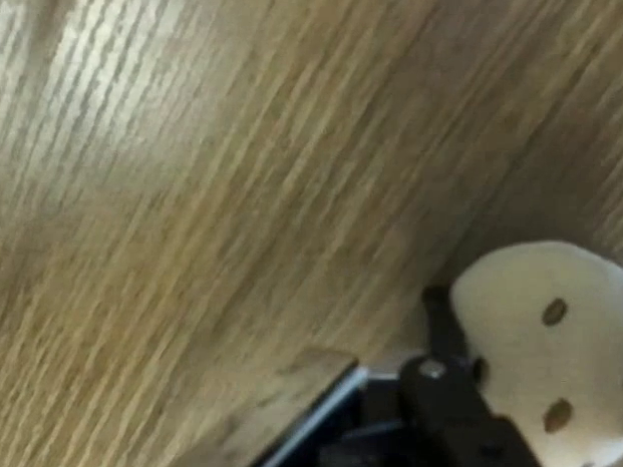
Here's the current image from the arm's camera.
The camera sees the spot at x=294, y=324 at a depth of 181 millimeters.
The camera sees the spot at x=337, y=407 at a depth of 119 millimeters.
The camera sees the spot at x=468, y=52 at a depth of 152 millimeters.
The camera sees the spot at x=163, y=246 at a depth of 176 millimeters.
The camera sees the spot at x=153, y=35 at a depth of 159 millimeters.
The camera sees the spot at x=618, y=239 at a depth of 163 millimeters.
